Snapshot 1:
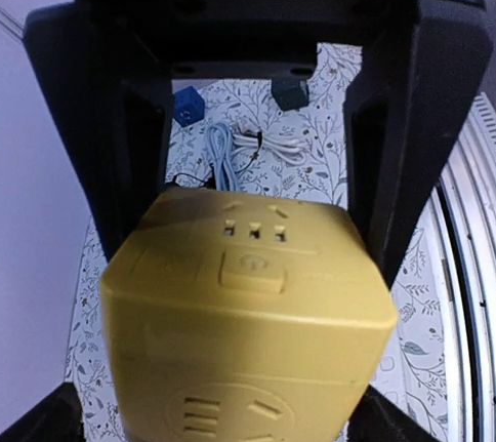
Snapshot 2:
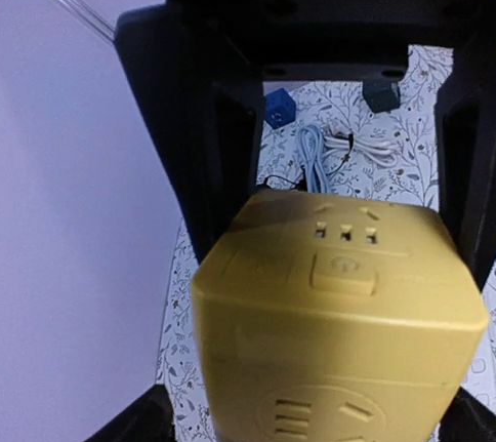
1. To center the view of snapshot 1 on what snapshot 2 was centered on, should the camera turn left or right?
left
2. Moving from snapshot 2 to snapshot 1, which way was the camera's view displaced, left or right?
right
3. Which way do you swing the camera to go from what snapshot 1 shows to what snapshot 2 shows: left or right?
left
